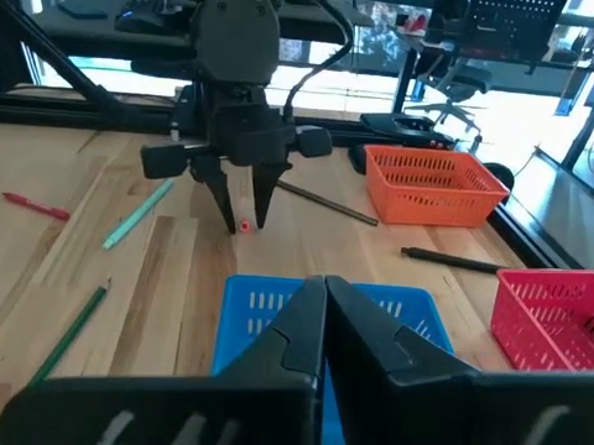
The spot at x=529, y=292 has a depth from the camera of 35 cm.
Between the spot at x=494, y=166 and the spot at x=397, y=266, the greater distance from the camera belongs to the spot at x=494, y=166.
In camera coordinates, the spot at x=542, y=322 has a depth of 36 cm.
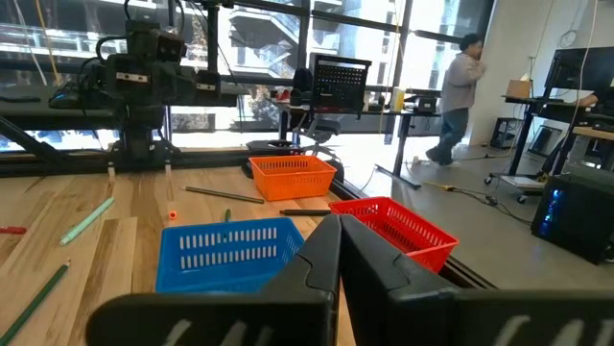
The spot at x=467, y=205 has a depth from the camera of 290 cm.
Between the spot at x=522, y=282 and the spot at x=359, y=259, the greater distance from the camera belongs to the spot at x=522, y=282.
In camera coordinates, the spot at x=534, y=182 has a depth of 339 cm.
